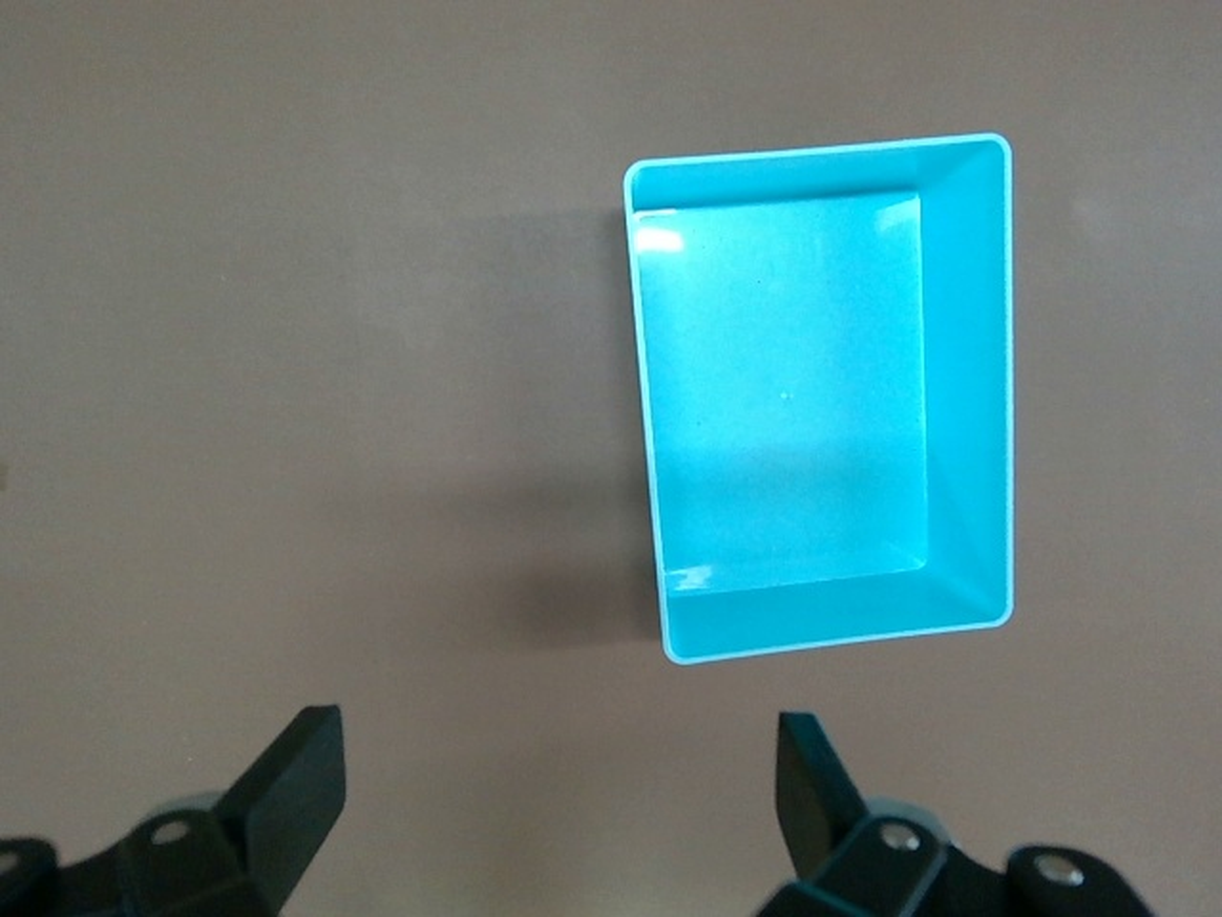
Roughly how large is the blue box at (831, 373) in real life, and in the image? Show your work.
True size ~ 32.1 cm
Opposite edges: (815, 149), (852, 640)
Apparent size = sqrt((852 - 815)**2 + (640 - 149)**2) = 492 px
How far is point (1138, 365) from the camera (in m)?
0.587
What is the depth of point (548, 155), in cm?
53.6
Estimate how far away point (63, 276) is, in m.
0.526
